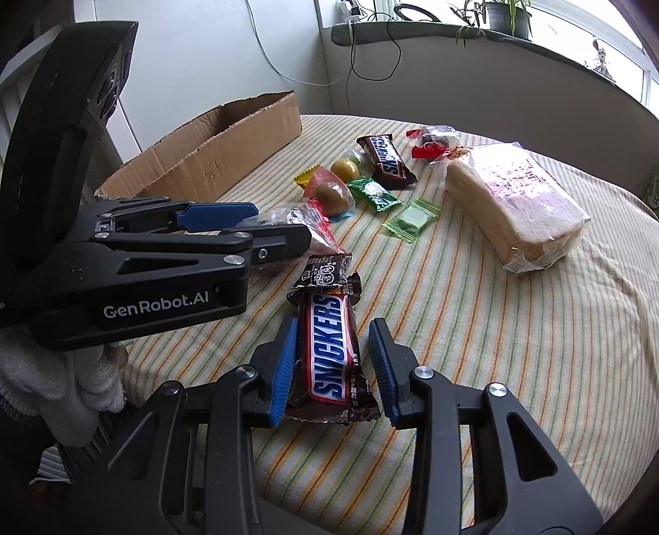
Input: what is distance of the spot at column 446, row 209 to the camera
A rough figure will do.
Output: 18 centimeters
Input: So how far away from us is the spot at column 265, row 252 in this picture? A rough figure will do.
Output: 11 centimeters
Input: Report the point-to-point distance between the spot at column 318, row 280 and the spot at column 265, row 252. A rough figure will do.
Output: 3 centimeters
